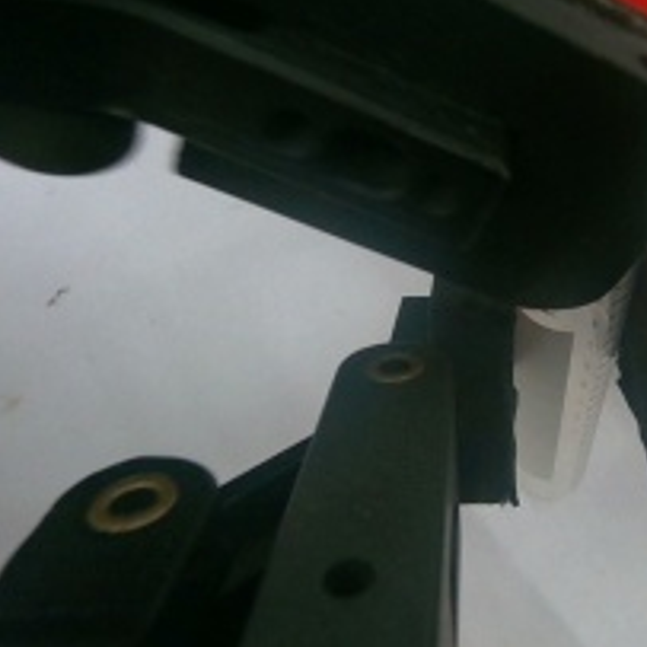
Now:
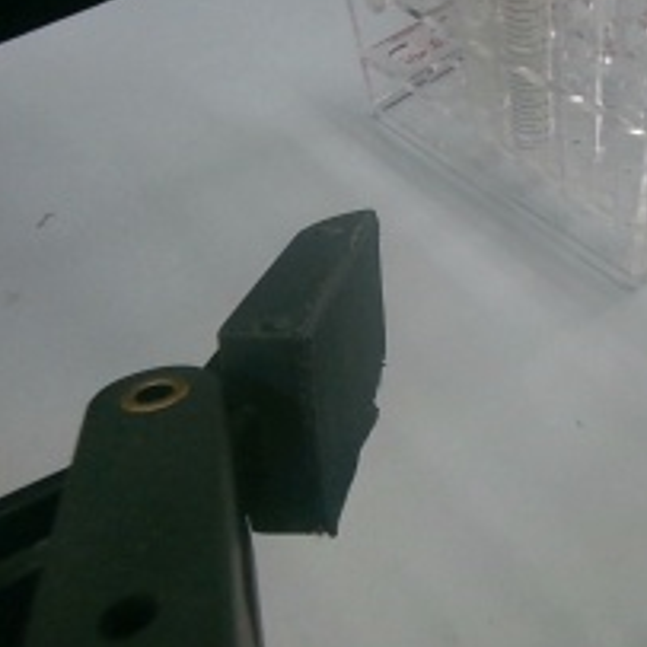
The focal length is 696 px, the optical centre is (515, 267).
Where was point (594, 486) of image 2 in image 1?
out of view
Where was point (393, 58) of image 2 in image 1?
hidden
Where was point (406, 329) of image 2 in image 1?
hidden
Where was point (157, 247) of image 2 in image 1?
[191, 346]
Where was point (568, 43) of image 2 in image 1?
out of view
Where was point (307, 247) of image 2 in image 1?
on the gripper
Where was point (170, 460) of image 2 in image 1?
on the gripper
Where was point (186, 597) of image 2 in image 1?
on the gripper
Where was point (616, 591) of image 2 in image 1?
out of view
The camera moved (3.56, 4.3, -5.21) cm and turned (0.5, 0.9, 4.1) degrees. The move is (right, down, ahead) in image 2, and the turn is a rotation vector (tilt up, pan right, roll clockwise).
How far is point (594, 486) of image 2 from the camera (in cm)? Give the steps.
Same point in image 1: out of view, so can't triangulate
Depth by eye: about 20.5 cm
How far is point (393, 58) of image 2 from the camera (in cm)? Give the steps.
Same point in image 1: hidden, so can't triangulate
Depth by eye: about 29.1 cm
